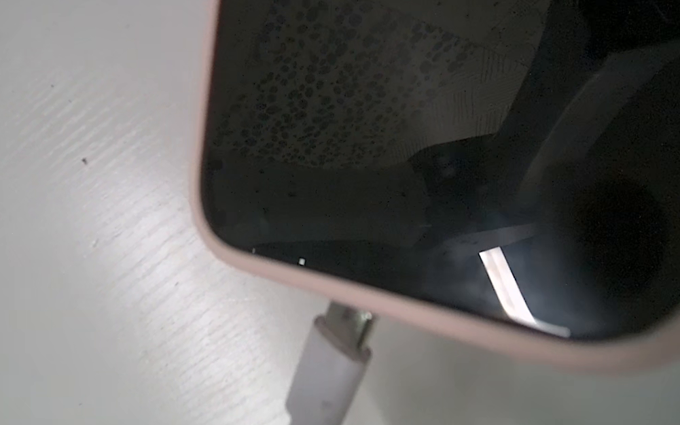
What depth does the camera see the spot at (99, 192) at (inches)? It's about 5.5 inches away.
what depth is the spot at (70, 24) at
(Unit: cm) I'd say 14.0 centimetres.
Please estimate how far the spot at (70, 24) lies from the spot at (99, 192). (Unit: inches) Around 2.0 inches.
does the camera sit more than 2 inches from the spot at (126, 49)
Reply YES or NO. YES.
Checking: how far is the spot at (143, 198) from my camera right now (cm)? Around 13.9 centimetres.
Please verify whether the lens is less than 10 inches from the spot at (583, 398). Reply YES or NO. YES.
